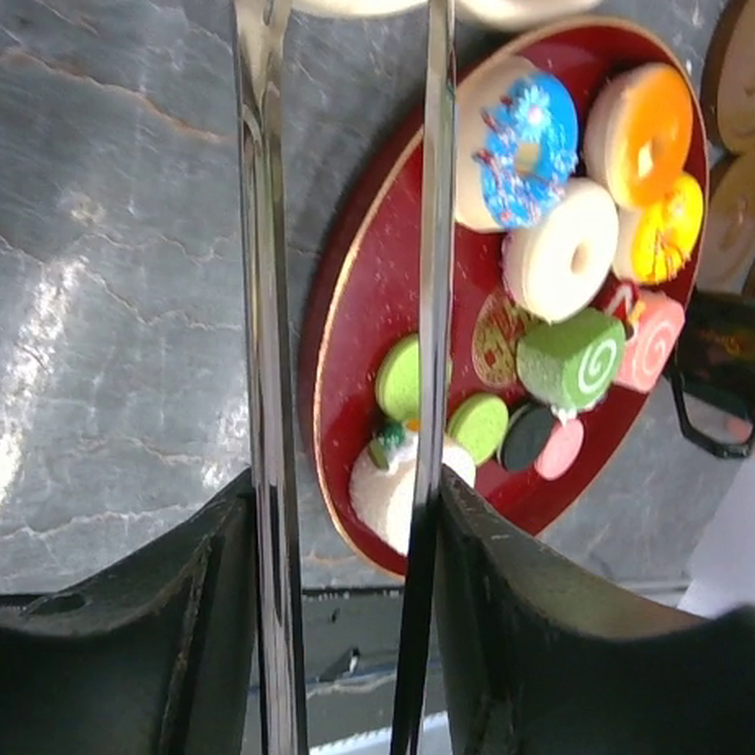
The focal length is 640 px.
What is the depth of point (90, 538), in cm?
25.0
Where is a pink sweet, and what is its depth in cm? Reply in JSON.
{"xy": [659, 319], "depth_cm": 38.7}
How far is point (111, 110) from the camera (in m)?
0.19
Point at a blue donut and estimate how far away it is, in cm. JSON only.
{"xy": [535, 113], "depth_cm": 24.8}
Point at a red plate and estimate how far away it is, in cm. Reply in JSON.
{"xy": [365, 290], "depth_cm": 27.9}
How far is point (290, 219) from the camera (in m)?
0.25
